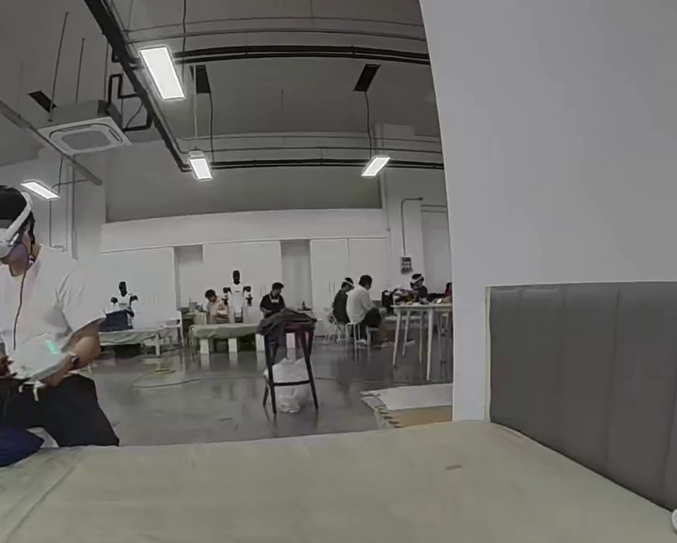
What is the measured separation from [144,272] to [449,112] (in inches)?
284.00

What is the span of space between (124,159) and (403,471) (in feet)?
28.80

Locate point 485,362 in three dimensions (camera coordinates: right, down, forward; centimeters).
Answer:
(43.2, 24.9, 120.8)

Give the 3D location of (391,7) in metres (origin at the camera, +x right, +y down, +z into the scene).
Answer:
(0.881, -4.057, 5.983)

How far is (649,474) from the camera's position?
59.9 centimetres

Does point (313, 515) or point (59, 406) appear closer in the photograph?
point (313, 515)

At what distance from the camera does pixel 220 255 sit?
25.962 ft

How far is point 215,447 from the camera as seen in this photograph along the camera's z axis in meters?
0.98

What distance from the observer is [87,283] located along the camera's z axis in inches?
51.37

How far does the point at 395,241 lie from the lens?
858.5cm

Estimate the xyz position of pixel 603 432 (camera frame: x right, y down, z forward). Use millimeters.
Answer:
(538, 291, 731)

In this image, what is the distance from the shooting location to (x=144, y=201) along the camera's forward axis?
7928mm

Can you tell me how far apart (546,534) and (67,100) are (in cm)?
920.8

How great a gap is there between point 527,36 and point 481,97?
12.71 inches

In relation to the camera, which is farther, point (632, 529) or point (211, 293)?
point (211, 293)

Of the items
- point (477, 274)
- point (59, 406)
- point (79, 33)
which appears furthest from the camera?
point (79, 33)

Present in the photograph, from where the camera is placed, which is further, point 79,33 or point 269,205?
point 269,205

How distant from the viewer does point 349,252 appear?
8.36 m

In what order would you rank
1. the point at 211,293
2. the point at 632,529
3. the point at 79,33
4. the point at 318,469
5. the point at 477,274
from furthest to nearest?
1. the point at 211,293
2. the point at 79,33
3. the point at 477,274
4. the point at 318,469
5. the point at 632,529

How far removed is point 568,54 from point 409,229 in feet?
25.40

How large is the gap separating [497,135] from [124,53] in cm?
427.2

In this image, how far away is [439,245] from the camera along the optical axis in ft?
28.77

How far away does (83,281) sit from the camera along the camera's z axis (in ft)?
4.25
